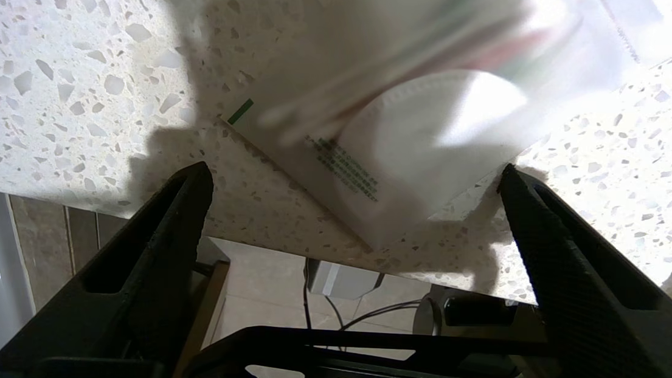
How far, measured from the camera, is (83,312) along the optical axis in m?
0.072

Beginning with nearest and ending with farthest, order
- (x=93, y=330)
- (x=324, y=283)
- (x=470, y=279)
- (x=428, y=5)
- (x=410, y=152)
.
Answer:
(x=93, y=330), (x=428, y=5), (x=410, y=152), (x=470, y=279), (x=324, y=283)

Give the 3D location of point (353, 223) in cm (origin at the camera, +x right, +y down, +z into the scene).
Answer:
(0.6, 1.2, 13.3)

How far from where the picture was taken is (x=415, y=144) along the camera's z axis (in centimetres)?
12.0

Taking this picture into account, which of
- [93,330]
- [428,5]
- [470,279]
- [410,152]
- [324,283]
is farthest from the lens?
[324,283]

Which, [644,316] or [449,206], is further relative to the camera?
[449,206]

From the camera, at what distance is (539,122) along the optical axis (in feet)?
0.378

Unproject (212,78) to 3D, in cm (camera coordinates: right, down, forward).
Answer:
(-3.5, -3.1, 11.2)

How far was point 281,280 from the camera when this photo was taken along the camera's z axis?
1.394 metres

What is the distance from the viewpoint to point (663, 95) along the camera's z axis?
0.370 feet

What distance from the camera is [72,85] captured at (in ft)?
0.371

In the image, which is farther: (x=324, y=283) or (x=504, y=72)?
(x=324, y=283)

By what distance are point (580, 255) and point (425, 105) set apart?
0.055 metres

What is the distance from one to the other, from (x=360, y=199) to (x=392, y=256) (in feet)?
0.095

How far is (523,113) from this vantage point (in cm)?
11.4

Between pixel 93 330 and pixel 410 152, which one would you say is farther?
pixel 410 152

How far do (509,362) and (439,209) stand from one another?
0.553 feet

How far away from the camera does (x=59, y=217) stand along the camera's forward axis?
1.519 feet

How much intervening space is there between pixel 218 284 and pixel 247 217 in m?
1.255

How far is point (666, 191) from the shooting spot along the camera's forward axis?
128mm

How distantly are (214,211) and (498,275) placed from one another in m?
0.106

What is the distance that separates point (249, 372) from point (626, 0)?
22.5 cm

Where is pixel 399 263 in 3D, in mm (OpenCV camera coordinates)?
(23, 28, 146)
